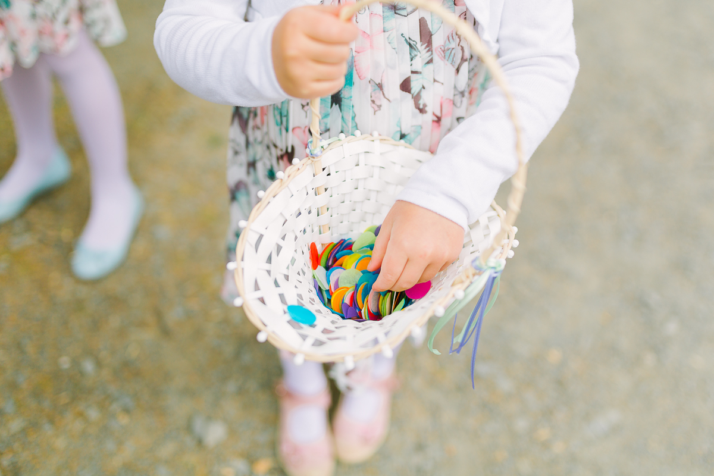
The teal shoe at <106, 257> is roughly 0.062 metres across.
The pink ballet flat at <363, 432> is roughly 0.065 metres across.
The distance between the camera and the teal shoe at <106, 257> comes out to 0.827 metres.
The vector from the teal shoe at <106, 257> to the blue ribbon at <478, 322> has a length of 0.562 metres.
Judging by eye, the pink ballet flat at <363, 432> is 0.716 metres from the camera.
